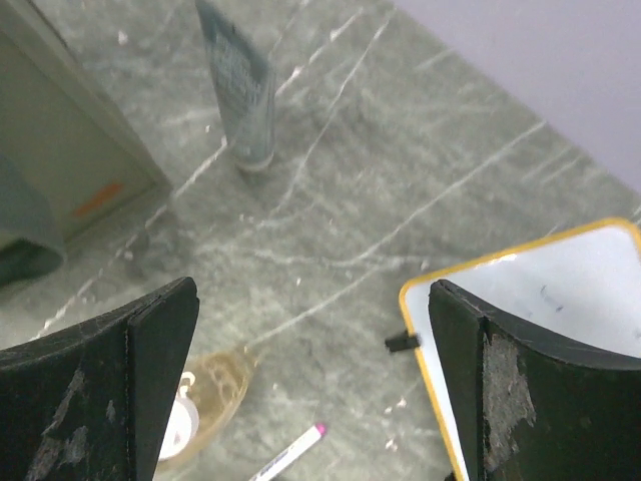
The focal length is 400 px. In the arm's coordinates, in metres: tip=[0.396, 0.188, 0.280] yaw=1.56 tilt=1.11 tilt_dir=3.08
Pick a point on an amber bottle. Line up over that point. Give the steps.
Amber bottle: pixel (205, 396)
Where the gripper would land: (298, 312)
Offset right in the picture ≈ -0.061 m
Offset up in the picture ≈ -0.059 m
Picture right, in the arm's axes = (cos(yaw), sin(yaw)) = (cos(1.56), sin(1.56)) = (0.011, 1.000)
Picture up, in the arm's axes = (-sin(yaw), cos(yaw)) = (-1.000, 0.011)
Move = offset right * picture right + offset up * picture up = -0.061 * (0.011, 1.000) + (-0.059) * (-1.000, 0.011) = (0.058, -0.062) m
Target = tip + move = (0.396, 0.188) + (0.058, -0.062) = (0.454, 0.126) m
Length of the move = sqrt(0.058^2 + (-0.062)^2) = 0.085 m
Already lined up (within 0.02 m)? 0.085 >= 0.02, so no
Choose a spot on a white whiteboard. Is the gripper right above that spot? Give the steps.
White whiteboard: pixel (561, 301)
Where the gripper would land: (298, 312)
Offset right in the picture ≈ 0.224 m
Offset up in the picture ≈ 0.007 m
Picture right, in the arm's axes = (cos(yaw), sin(yaw)) = (cos(1.56), sin(1.56)) = (0.011, 1.000)
Picture up, in the arm's axes = (-sin(yaw), cos(yaw)) = (-1.000, 0.011)
Move = offset right * picture right + offset up * picture up = 0.224 * (0.011, 1.000) + 0.007 * (-1.000, 0.011) = (-0.005, 0.224) m
Target = tip + move = (0.396, 0.188) + (-0.005, 0.224) = (0.391, 0.412) m
Length of the move = sqrt((-0.005)^2 + 0.224^2) = 0.224 m
Lined up (within 0.02 m)? 0.224 >= 0.02, so no
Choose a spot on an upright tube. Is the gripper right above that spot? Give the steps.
Upright tube: pixel (238, 80)
Where the gripper would land: (298, 312)
Offset right in the picture ≈ -0.054 m
Offset up in the picture ≈ 0.163 m
Picture right, in the arm's axes = (cos(yaw), sin(yaw)) = (cos(1.56), sin(1.56)) = (0.011, 1.000)
Picture up, in the arm's axes = (-sin(yaw), cos(yaw)) = (-1.000, 0.011)
Move = offset right * picture right + offset up * picture up = -0.054 * (0.011, 1.000) + 0.163 * (-1.000, 0.011) = (-0.164, -0.052) m
Target = tip + move = (0.396, 0.188) + (-0.164, -0.052) = (0.232, 0.136) m
Length of the move = sqrt((-0.164)^2 + (-0.052)^2) = 0.172 m
Lined up (within 0.02 m)? 0.172 >= 0.02, so no
